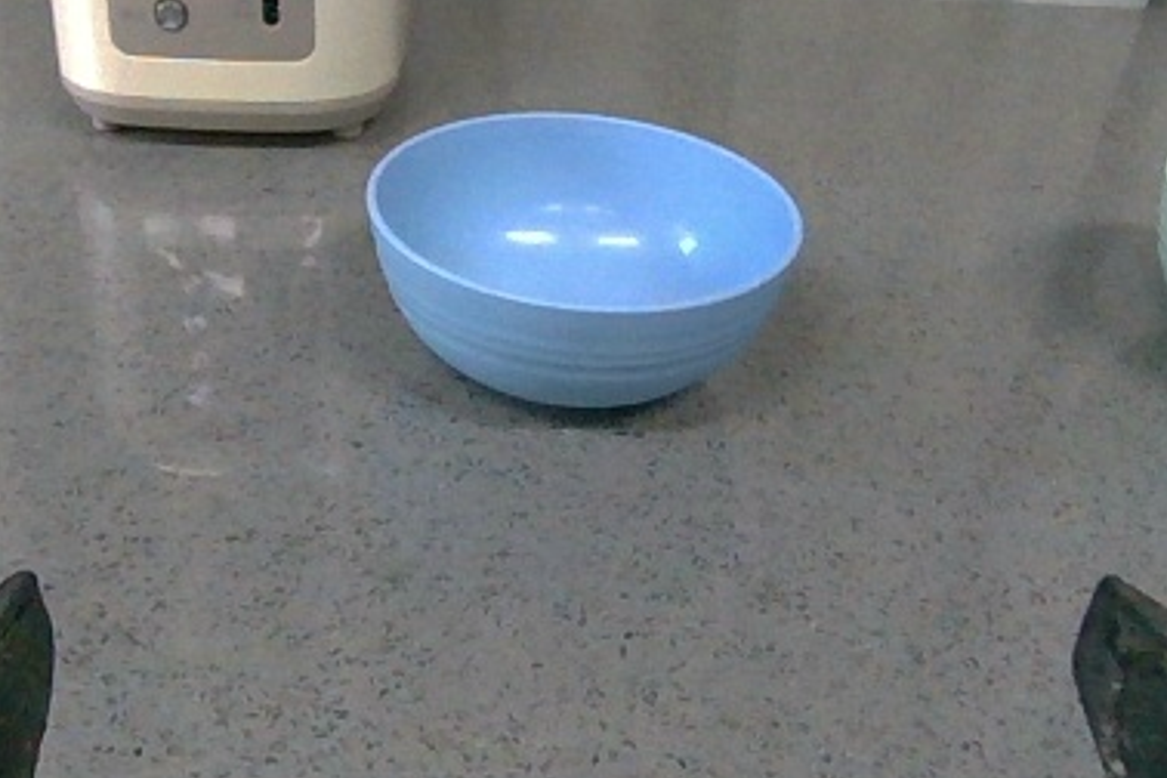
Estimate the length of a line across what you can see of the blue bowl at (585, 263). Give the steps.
True size: about 12.7 cm
Edges: (381, 260), (791, 260)
Apparent size = 791 - 381 = 410 px
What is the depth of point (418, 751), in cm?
27.2
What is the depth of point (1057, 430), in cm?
38.4
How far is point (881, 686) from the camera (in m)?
0.293
